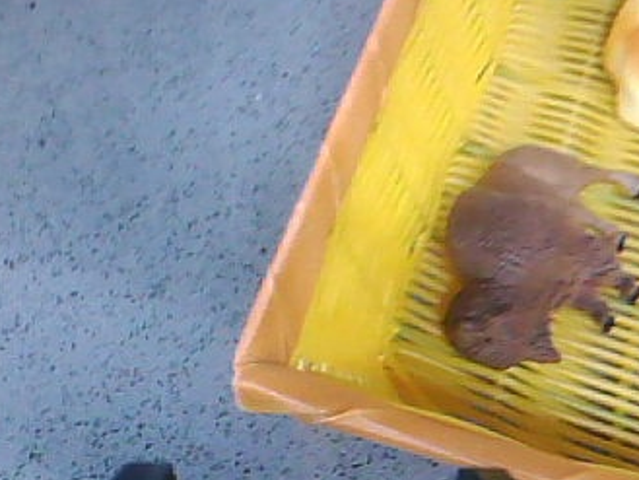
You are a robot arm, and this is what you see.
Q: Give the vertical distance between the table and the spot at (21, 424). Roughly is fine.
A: approximately 0.00 m
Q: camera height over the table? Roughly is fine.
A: approximately 0.29 m
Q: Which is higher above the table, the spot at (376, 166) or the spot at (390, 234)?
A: the spot at (376, 166)
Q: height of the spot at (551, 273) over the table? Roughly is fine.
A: approximately 0.04 m
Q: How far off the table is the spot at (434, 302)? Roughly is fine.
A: approximately 0.02 m
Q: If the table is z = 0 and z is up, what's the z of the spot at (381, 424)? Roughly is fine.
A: approximately 0.08 m
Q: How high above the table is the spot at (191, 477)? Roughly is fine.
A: approximately 0.00 m
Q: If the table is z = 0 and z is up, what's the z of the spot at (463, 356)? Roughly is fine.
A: approximately 0.02 m
